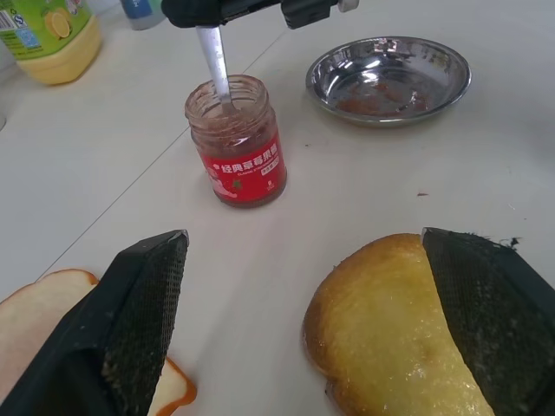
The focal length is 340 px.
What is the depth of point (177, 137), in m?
0.33
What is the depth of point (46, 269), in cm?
24.6
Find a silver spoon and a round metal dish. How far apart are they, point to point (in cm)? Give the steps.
Silver spoon: at (215, 69), depth: about 21.1 cm
Round metal dish: at (390, 73), depth: about 33.2 cm
Gap in the image plane: about 15.6 cm
Depth gap = 33.2 - 21.1 = 12.1 cm
Total distance = sqrt(gap in the image plane^2 + depth gap^2) = sqrt(15.6^2 + 12.1^2) = 19.7 cm
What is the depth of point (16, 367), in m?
0.19
